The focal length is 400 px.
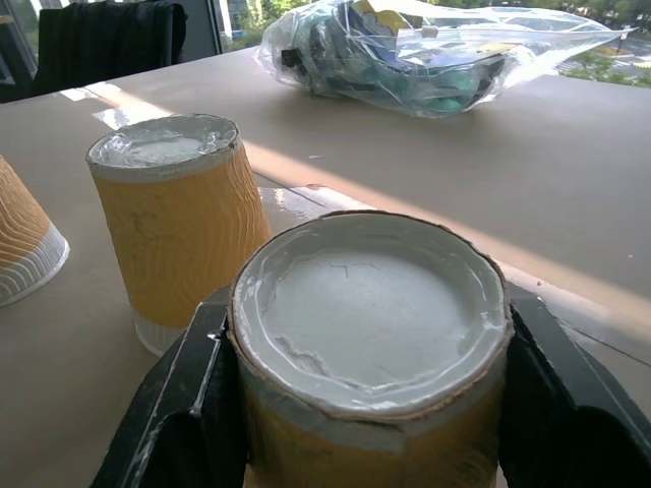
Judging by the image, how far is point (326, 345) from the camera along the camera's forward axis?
6.6 centimetres

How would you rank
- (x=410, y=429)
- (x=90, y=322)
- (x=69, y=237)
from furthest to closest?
(x=69, y=237)
(x=90, y=322)
(x=410, y=429)

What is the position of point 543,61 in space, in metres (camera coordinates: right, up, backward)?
(0.205, 0.168, -0.366)

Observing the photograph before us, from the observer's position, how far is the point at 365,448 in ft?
0.18

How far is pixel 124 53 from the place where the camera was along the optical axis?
83.3 cm

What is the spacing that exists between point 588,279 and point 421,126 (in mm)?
220

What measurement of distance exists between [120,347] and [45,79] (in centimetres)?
96.2

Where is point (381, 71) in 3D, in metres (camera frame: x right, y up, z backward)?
(0.059, 0.165, -0.384)

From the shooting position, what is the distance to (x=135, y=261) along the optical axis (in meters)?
0.15

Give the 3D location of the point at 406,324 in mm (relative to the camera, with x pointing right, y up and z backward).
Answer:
(15, -14, -69)

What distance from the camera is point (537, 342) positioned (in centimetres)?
6.3

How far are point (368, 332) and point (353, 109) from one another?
38.6 centimetres

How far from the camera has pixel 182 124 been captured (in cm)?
16.0

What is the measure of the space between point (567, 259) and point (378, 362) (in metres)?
0.19

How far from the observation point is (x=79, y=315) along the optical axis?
19.2cm

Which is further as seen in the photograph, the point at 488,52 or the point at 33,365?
the point at 488,52

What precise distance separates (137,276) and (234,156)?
0.197 ft

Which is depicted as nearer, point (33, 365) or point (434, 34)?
point (33, 365)

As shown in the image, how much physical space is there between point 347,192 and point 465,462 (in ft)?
0.74

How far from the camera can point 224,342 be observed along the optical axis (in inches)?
2.70

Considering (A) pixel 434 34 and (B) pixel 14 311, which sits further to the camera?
(A) pixel 434 34

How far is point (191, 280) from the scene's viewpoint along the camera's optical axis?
15.4 centimetres

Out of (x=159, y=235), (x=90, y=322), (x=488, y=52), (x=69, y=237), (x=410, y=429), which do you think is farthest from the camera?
(x=488, y=52)
